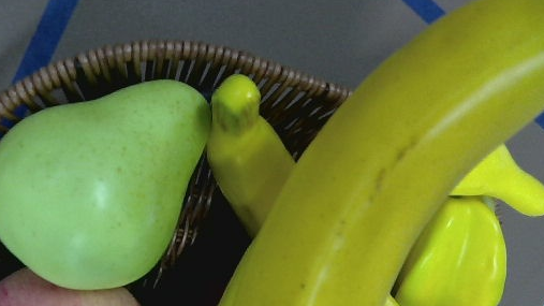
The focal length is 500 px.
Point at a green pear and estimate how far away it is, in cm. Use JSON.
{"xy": [88, 177], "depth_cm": 16.6}
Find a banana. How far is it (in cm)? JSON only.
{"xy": [375, 175], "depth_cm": 10.1}
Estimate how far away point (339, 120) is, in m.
0.11
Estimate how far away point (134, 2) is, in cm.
22.3
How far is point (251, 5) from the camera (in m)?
0.24
